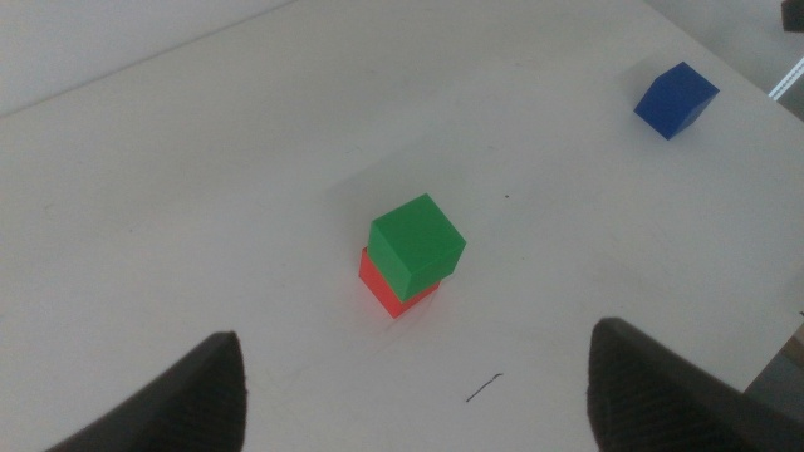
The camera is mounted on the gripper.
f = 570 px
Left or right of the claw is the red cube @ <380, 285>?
left
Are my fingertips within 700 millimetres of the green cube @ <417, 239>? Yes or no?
yes
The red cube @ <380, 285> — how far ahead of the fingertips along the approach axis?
330 millimetres
